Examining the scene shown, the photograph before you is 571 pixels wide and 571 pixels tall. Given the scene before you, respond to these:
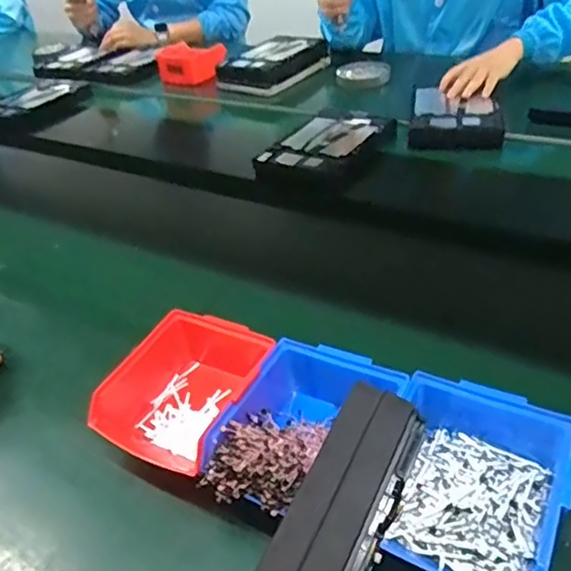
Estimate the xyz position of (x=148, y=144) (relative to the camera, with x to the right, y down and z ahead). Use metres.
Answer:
(-0.437, -0.452, 1.858)

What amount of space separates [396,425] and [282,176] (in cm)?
79.0

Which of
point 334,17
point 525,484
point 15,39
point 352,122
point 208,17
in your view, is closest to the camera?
point 525,484

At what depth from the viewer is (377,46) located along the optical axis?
1.43 m

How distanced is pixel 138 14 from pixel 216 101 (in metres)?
0.71

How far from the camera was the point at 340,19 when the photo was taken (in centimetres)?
122.5

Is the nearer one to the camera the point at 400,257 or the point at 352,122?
the point at 400,257

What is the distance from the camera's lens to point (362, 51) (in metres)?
1.45

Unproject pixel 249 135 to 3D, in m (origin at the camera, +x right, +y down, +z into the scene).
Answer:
(-0.122, -0.507, 1.955)

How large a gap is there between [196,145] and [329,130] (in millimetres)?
1009

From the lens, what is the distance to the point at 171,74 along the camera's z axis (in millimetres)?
1351

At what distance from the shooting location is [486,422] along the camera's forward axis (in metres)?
0.48

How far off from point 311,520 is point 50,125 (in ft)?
4.44

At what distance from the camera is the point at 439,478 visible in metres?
0.44

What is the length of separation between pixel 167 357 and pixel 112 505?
0.465 ft

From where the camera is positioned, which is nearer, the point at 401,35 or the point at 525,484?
the point at 525,484

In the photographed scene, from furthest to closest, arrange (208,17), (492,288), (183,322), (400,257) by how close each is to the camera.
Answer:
(208,17), (400,257), (492,288), (183,322)

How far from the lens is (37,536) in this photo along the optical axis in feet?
1.51

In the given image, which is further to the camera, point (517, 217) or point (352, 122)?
point (352, 122)

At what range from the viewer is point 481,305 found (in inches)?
30.47

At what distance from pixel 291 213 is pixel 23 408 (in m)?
0.51

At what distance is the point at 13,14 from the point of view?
2.04m

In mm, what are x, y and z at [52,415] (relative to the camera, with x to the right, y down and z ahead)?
(-226, 126, 562)
